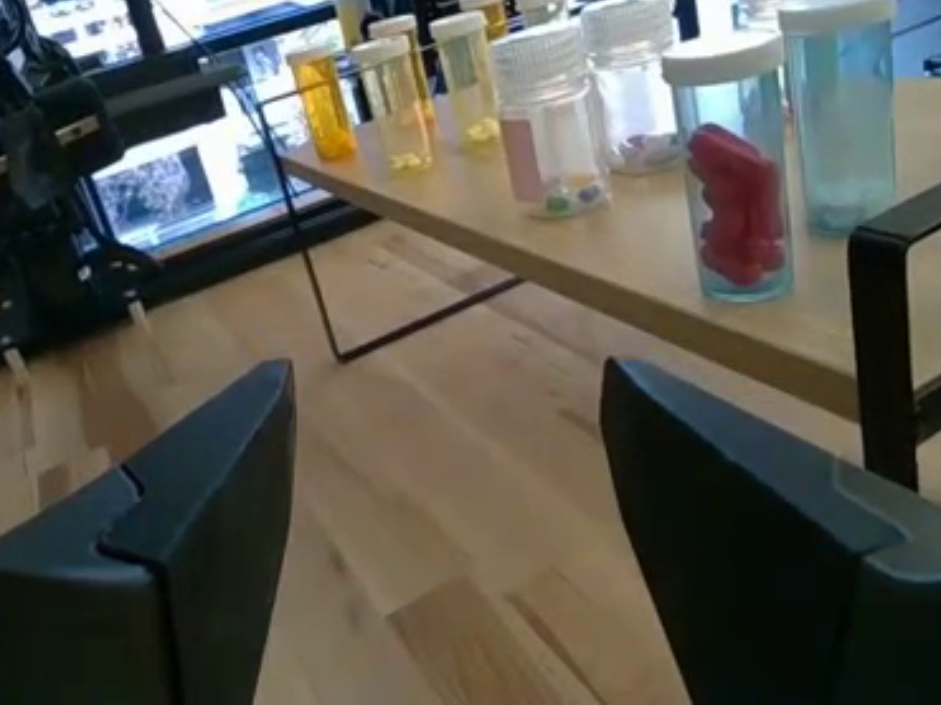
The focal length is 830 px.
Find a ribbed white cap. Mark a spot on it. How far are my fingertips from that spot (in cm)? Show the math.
Where the fingertips would meet: at (464, 390), depth ≈ 10.9 cm
Ribbed white cap: at (538, 59), depth ≈ 27.2 cm
Ahead = object depth − fingertip depth = 27.2 − 10.9 = 16.3 cm
Right of the fingertips ≈ 4.0 cm
Down from the fingertips ≈ -8.2 cm
Distance = √(ahead² + right² + down²) = √(16.3² + 4.0² + (-8.2)²) = 18.7 cm
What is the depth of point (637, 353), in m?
0.47
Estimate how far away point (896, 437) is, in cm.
15.4
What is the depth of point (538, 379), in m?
0.47
